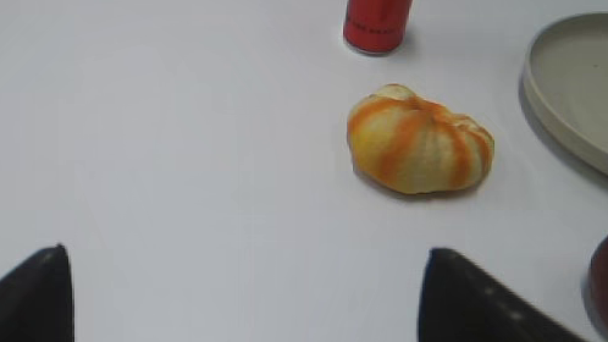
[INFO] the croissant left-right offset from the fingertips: Right by 0.119 meters.
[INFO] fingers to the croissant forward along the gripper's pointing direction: 0.272 meters.
